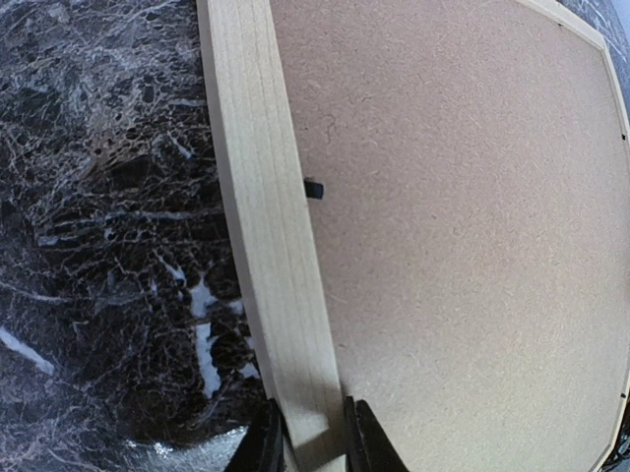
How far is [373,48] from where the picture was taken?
109 mm

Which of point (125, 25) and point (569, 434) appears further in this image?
point (569, 434)

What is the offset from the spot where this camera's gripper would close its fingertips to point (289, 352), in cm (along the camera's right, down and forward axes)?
(-0.7, -2.3, -0.6)

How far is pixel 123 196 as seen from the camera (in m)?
0.09

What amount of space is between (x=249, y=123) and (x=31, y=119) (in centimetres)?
7.3

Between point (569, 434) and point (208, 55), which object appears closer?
point (208, 55)

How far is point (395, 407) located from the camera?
0.356 ft

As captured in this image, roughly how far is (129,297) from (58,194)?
0.04 metres

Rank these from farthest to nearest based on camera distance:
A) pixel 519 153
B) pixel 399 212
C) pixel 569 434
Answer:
pixel 569 434, pixel 519 153, pixel 399 212

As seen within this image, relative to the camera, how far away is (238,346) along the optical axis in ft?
0.34

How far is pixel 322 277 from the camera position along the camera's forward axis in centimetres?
10.1

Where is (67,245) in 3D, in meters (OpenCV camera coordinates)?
(-0.073, 0.003, 0.085)

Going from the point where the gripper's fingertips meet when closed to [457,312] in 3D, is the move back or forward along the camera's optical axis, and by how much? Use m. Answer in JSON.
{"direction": "forward", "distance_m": 0.024}

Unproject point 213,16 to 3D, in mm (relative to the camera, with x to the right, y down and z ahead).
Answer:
(-29, -69, 87)

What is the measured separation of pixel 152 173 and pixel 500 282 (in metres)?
0.14

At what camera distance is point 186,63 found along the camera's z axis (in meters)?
0.10

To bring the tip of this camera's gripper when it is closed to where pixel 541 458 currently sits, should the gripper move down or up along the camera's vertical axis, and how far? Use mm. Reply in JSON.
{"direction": "down", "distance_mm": 89}

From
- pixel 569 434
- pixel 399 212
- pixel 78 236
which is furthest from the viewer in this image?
pixel 569 434

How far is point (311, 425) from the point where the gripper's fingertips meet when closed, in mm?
6

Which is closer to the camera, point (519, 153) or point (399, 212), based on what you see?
point (399, 212)

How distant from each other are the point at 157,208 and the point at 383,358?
0.09 meters

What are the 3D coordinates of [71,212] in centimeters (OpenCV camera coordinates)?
(-7.1, -0.7, 8.5)

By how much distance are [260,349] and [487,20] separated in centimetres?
18.3

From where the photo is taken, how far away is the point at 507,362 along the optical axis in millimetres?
127

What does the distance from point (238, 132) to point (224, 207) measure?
2.1 centimetres

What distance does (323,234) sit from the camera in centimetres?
10.1

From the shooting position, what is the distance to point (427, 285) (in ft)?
0.37
